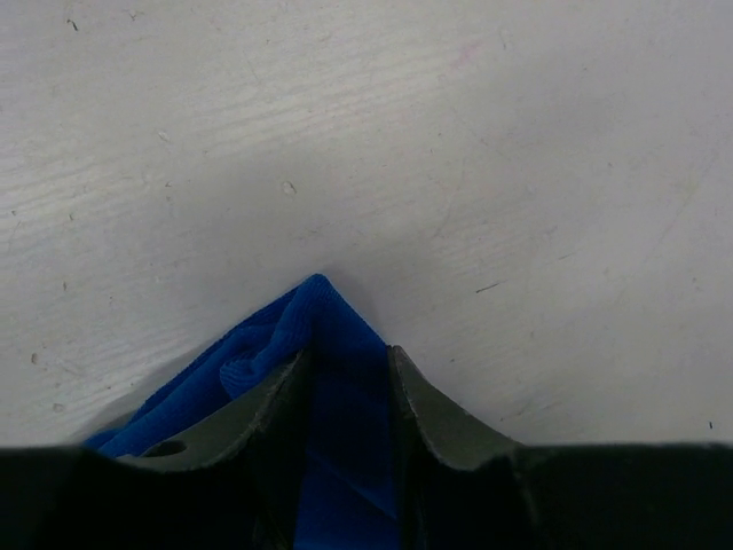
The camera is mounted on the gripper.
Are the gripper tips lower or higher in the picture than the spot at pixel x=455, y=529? The gripper tips are higher in the picture.
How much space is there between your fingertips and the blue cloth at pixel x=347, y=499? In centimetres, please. About 6.8 centimetres from the blue cloth at pixel x=347, y=499.
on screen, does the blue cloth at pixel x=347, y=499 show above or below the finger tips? The blue cloth at pixel x=347, y=499 appears below the finger tips in the shot.
